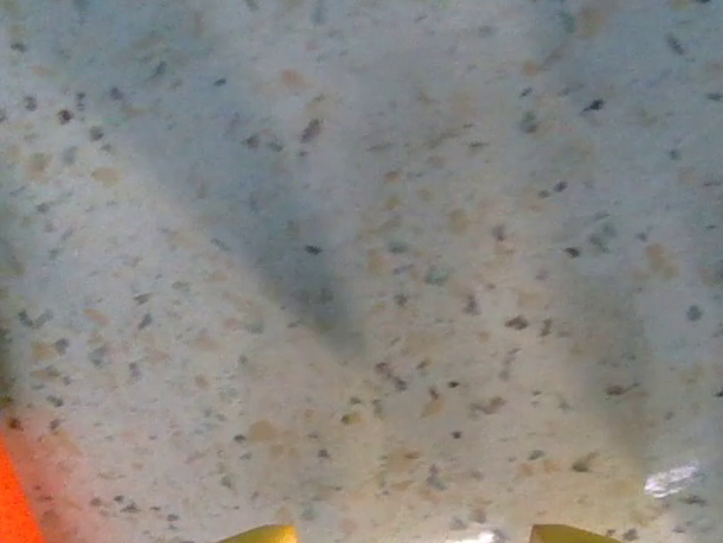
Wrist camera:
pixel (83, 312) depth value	10.0 centimeters
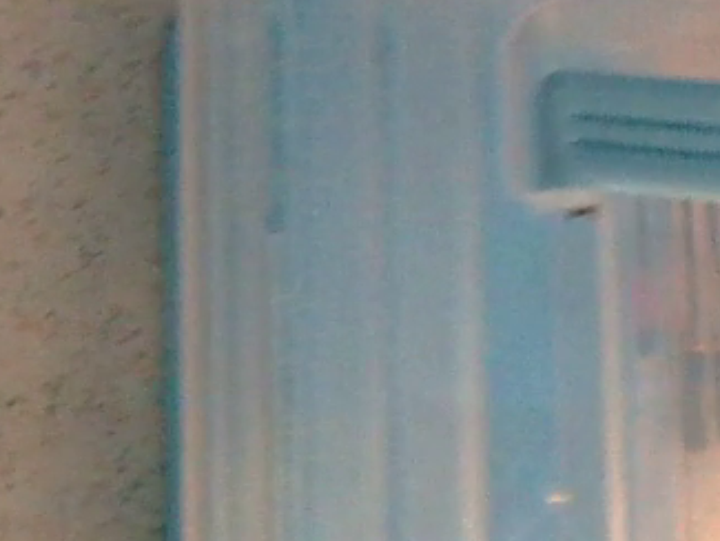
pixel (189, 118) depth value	26.6 centimeters
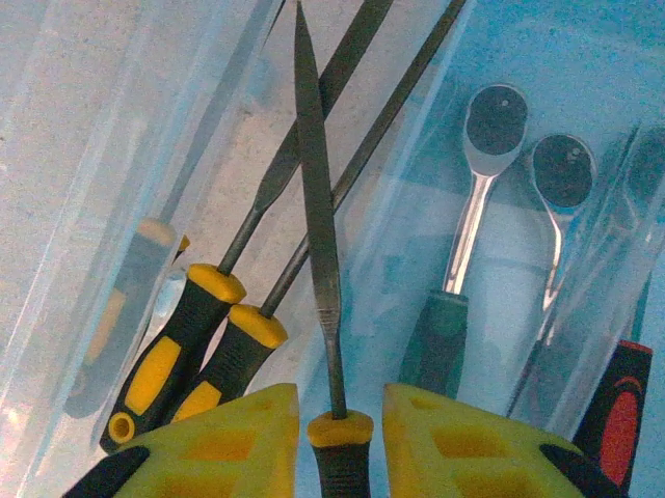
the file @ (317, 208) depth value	9.3 centimeters
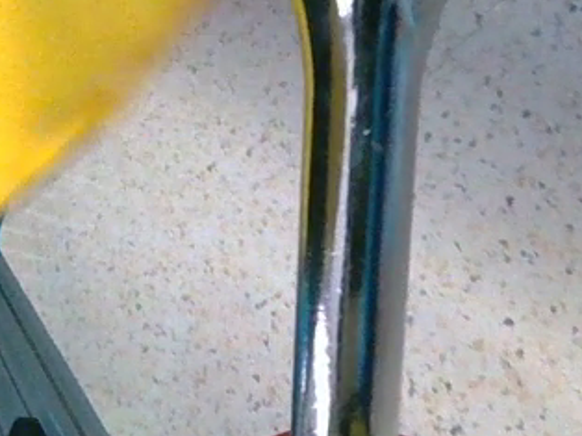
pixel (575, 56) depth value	20.7 centimeters
